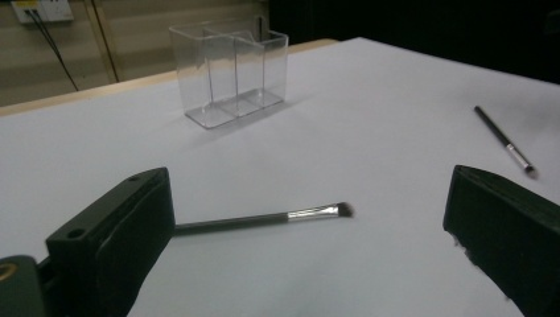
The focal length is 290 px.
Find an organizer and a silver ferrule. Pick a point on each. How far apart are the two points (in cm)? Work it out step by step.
Organizer: pixel (230, 52), depth: about 29.7 cm
Silver ferrule: pixel (325, 211), depth: about 23.0 cm
Offset across the image: about 17.7 cm
Depth offset = 29.7 - 23.0 = 6.7 cm
Total distance = sqrt(offset across the image^2 + depth offset^2) = sqrt(17.7^2 + 6.7^2) = 18.9 cm
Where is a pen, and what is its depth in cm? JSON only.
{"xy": [511, 148], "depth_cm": 31.1}
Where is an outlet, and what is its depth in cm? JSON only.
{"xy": [52, 16], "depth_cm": 108.5}
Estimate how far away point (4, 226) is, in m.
0.208
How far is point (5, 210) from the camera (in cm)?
22.0
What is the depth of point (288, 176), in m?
0.265
